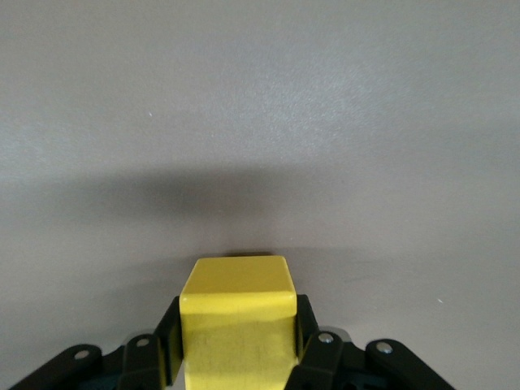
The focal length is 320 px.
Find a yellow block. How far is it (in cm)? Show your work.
Pixel: (237, 300)
Endpoints: (182, 322), (294, 322)
Apparent span = 294 - 182 = 112 px
Physical span ≈ 4.7 cm
Depth = focal length × physical span / apparent span = 320 × 4.7 / 112 = 13.4 cm
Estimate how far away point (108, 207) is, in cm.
18.4
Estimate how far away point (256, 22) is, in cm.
17.1
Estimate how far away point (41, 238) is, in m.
0.18
